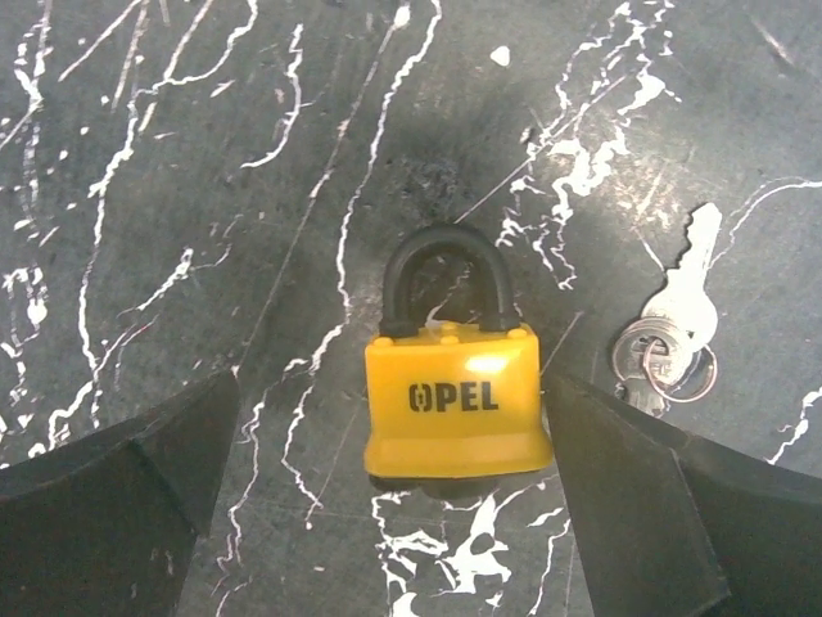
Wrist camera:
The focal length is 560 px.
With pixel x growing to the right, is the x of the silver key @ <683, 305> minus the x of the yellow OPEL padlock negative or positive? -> positive
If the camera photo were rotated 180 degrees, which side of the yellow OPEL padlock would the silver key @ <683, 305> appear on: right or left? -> left
